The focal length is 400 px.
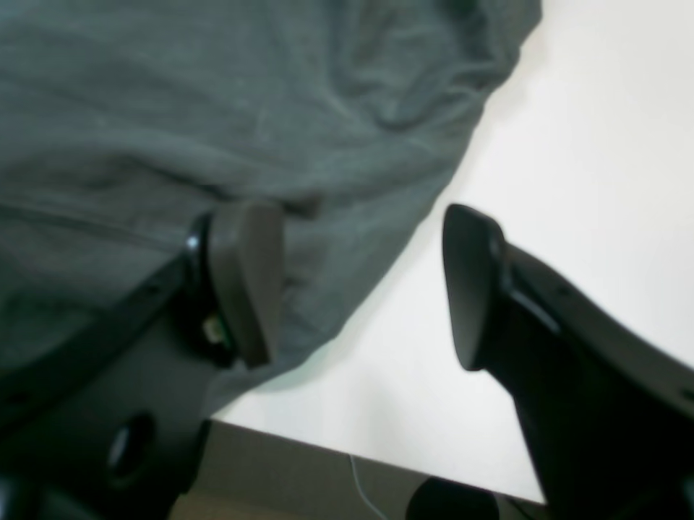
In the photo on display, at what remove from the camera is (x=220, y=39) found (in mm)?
173

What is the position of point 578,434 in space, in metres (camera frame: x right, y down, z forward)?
(0.039, 0.030, 0.065)

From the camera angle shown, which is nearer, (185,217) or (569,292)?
(569,292)

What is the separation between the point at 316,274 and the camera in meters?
0.170

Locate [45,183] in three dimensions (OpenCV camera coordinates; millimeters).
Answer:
(-123, -31, 166)

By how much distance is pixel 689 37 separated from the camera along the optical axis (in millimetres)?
192

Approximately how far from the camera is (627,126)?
0.189m

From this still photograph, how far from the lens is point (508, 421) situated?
18.3 centimetres

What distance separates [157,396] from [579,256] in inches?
7.35

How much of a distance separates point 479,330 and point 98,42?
7.47 inches

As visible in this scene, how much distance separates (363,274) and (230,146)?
7.9cm

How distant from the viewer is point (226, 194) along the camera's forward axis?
16.9 cm

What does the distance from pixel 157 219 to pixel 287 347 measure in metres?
0.077

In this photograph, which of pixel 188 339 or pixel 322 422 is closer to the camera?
pixel 188 339

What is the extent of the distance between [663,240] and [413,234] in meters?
0.127

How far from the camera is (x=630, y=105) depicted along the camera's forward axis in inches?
7.44

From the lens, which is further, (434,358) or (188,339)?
(434,358)

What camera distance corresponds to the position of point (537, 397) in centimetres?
7.5

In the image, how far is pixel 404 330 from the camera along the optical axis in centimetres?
17.9

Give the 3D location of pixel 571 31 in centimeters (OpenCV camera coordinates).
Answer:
(10.9, -11.1, 18.7)

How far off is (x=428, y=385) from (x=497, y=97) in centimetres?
13.8
